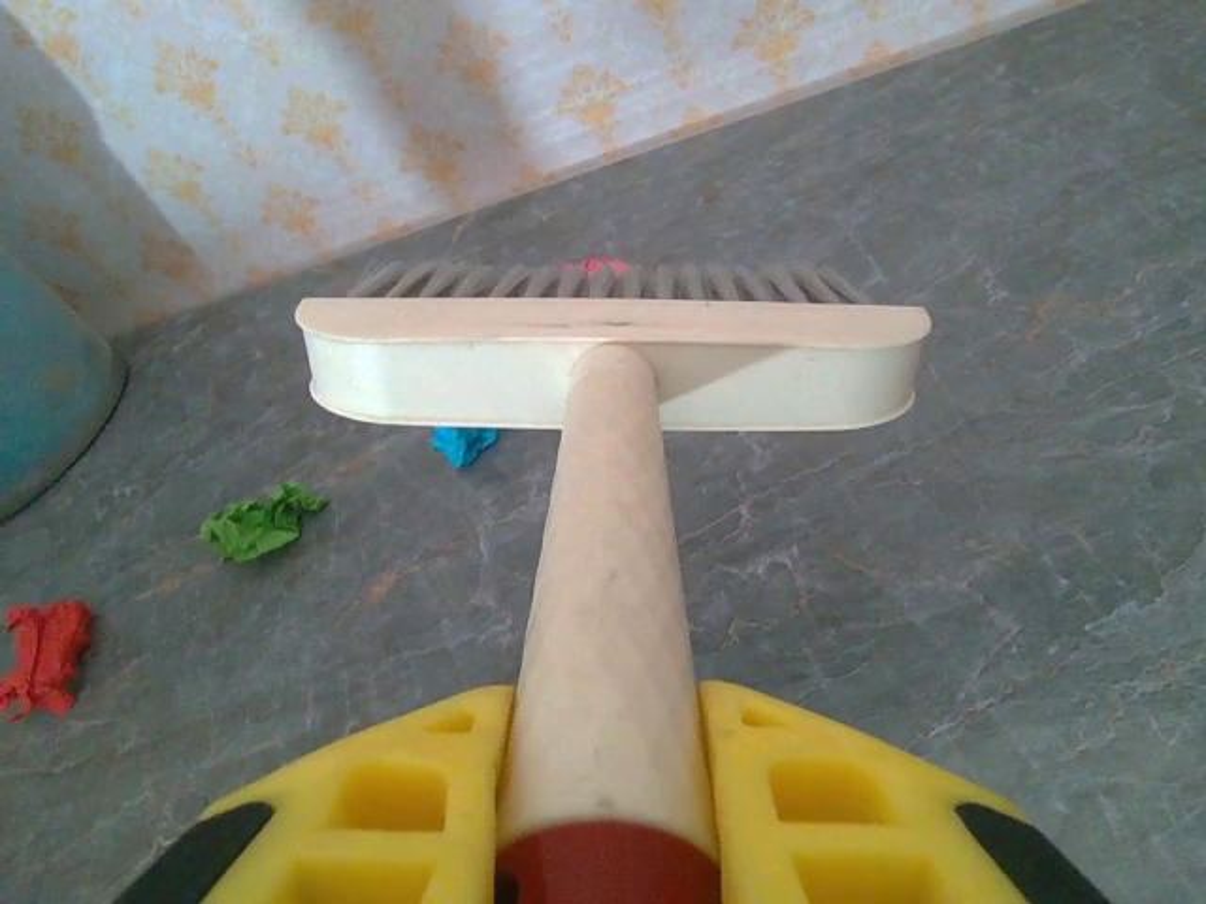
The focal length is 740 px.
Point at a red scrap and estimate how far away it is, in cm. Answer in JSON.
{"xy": [51, 631], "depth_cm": 43.0}
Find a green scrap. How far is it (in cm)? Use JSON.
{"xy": [249, 528], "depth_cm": 42.7}
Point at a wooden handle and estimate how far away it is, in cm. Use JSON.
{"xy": [605, 724], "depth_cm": 7.8}
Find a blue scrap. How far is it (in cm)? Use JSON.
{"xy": [462, 443], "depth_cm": 40.7}
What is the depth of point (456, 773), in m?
0.072
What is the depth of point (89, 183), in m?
0.626
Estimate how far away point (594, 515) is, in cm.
11.3
